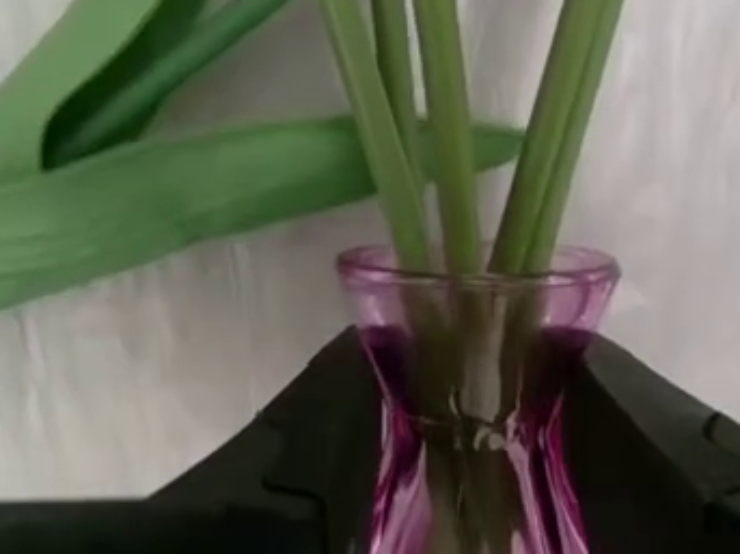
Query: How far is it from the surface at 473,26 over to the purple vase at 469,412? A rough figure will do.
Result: 59 mm
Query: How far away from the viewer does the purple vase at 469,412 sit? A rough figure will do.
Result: 85 mm
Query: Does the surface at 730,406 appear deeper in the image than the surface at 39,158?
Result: yep
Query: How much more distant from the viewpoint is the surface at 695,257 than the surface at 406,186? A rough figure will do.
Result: 31 mm
